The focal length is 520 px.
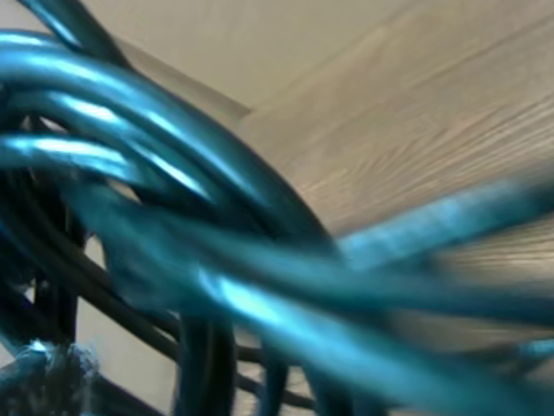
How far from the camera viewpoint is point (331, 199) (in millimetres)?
748

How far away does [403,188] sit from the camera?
61.2 cm

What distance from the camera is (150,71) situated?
3.659 ft

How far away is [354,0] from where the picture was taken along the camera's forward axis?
77.6 cm

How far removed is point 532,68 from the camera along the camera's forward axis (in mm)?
498

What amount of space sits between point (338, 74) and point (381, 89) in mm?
153

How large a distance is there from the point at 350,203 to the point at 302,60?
364 millimetres

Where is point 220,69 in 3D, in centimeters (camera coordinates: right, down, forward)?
(-10.8, -27.4, 104.6)

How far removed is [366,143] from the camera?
71.9 centimetres

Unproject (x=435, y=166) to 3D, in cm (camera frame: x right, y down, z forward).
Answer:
(18.2, -4.7, 57.6)

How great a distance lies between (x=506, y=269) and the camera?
1.463 ft

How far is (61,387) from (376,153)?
633 millimetres

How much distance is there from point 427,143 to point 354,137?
169mm

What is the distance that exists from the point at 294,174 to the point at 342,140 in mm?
129

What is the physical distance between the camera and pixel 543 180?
43.6 centimetres

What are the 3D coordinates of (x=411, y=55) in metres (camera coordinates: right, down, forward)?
(0.188, -0.212, 0.698)

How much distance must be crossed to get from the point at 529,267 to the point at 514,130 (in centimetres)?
14.5

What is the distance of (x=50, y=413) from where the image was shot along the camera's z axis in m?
0.086
